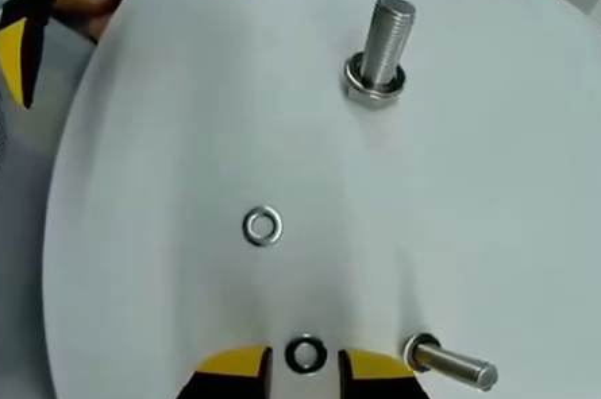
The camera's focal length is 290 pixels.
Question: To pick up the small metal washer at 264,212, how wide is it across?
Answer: 19 mm

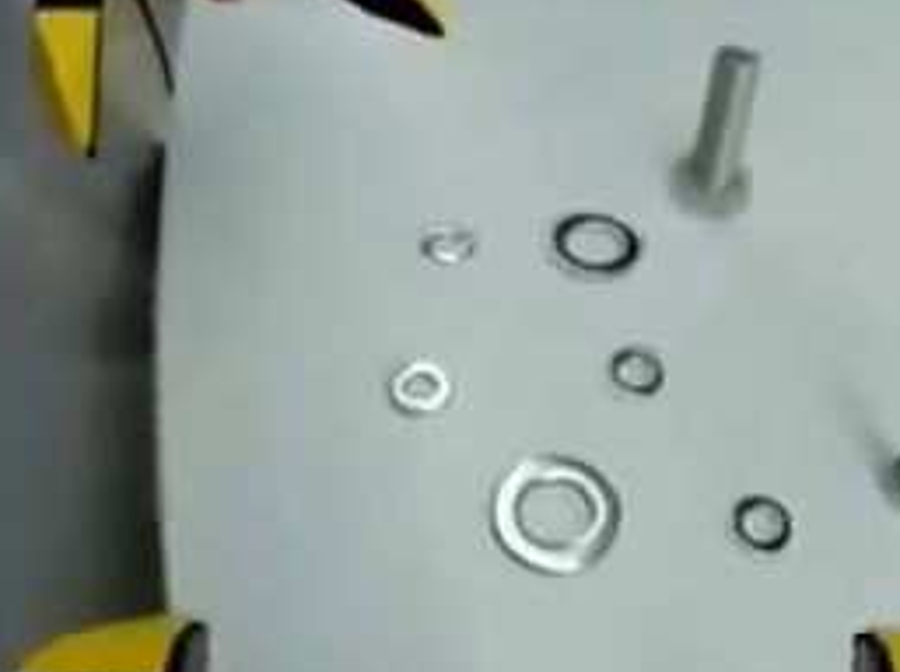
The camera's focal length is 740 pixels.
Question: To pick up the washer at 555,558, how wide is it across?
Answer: 36 mm

